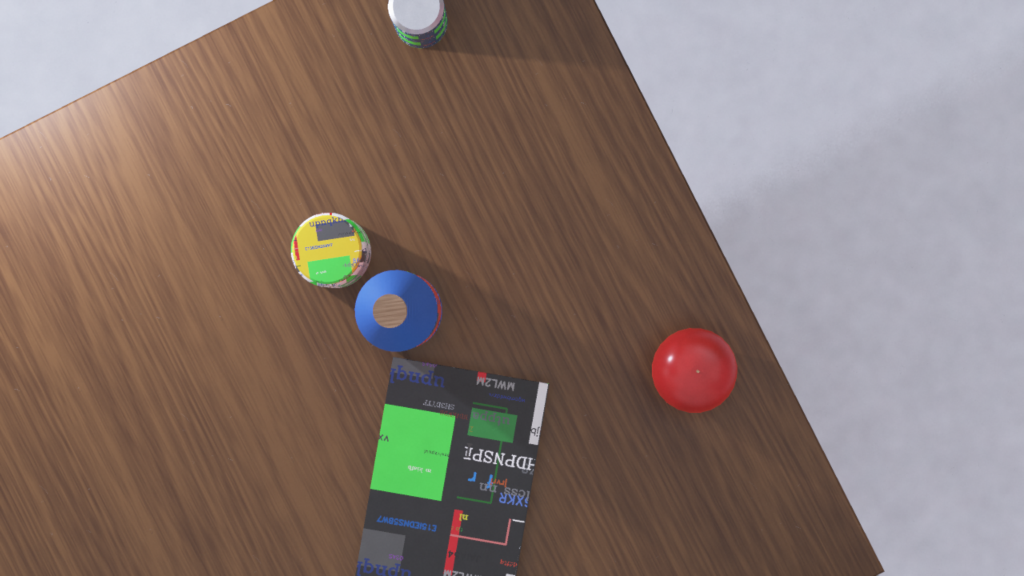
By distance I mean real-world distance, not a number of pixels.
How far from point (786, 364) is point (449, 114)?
0.948 meters

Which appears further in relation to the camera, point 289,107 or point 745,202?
point 745,202

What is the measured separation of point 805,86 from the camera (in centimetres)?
327.0

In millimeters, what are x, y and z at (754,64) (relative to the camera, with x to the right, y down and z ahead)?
(323, -298, 3271)

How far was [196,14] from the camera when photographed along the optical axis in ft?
10.733

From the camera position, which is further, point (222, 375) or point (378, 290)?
point (222, 375)

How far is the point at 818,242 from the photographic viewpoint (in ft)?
10.724

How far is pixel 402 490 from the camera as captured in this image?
244.5 cm

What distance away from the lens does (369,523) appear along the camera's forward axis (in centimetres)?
244.4

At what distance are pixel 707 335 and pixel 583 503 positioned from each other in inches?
8.49

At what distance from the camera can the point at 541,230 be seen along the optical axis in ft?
8.092

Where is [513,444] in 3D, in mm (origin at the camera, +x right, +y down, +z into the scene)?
(1, 156, 2445)

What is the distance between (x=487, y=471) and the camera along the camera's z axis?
2.445 metres

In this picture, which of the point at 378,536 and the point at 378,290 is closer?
the point at 378,290

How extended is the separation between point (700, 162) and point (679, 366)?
91.7 centimetres

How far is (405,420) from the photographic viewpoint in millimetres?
2445

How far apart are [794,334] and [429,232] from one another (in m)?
0.931

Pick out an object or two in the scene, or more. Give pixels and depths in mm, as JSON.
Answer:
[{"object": "can", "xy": [418, 21], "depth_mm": 2334}]
